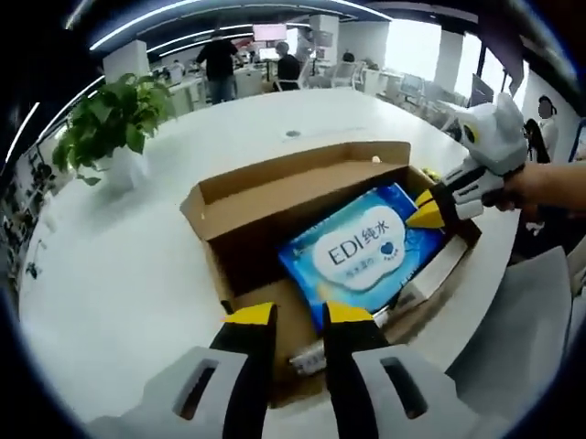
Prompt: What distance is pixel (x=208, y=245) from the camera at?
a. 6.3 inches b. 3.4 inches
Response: a. 6.3 inches

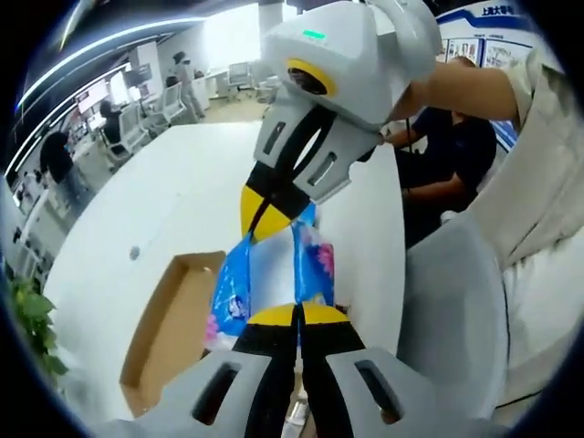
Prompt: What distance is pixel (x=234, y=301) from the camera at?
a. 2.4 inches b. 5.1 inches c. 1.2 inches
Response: b. 5.1 inches

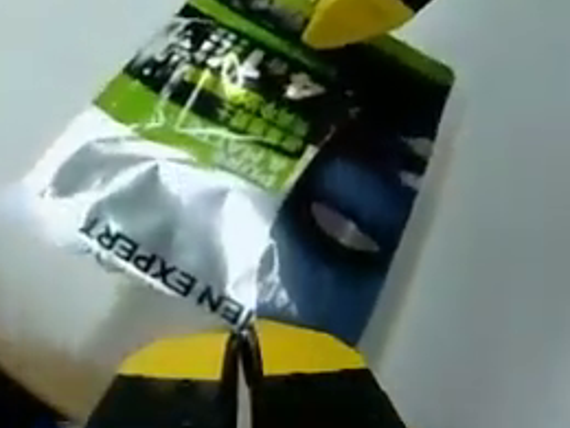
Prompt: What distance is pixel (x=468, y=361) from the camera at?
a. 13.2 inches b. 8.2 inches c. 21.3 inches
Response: b. 8.2 inches

